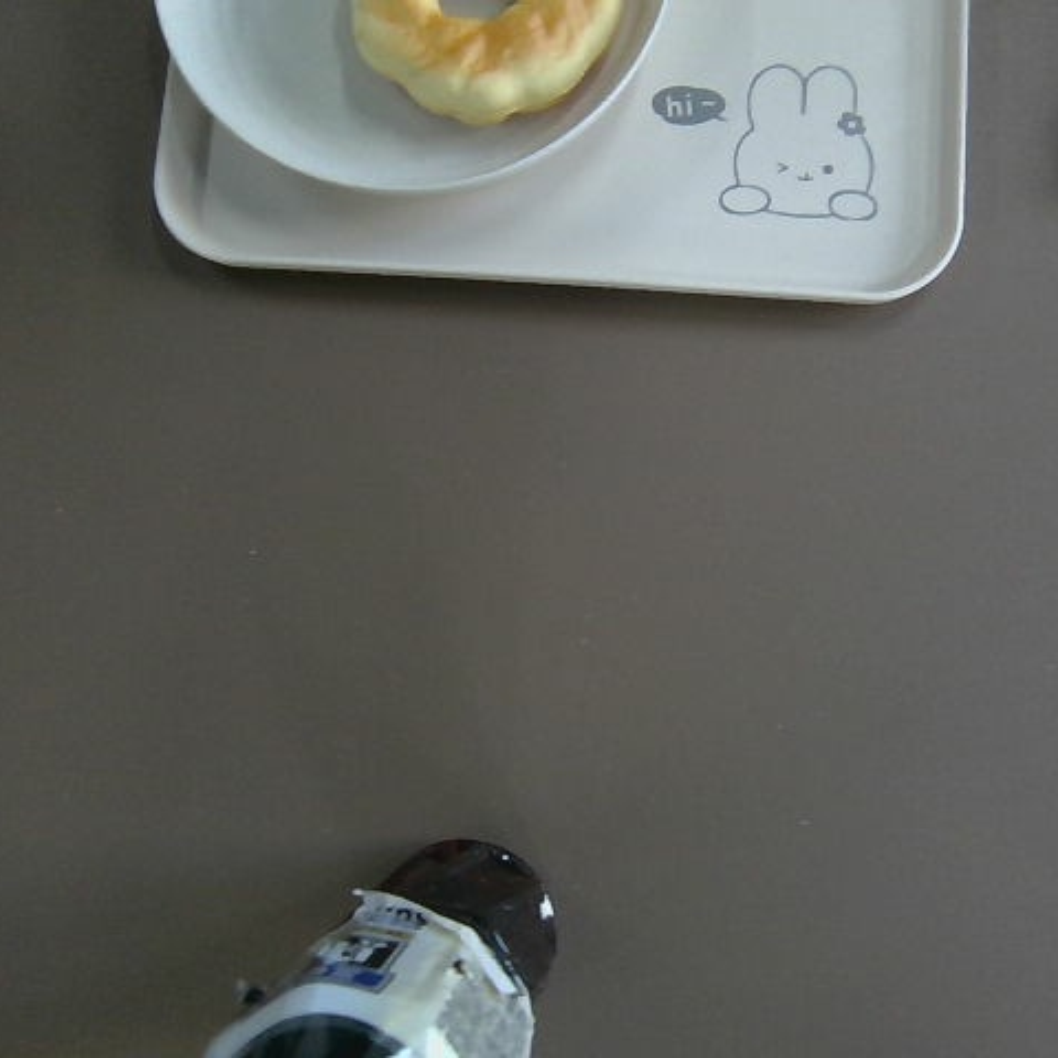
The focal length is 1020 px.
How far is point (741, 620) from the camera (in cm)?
37.3
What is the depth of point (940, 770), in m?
0.364
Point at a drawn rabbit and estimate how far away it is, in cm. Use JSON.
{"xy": [801, 153], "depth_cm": 39.4}
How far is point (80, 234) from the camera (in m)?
0.403
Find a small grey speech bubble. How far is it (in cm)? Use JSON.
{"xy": [684, 104], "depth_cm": 39.9}
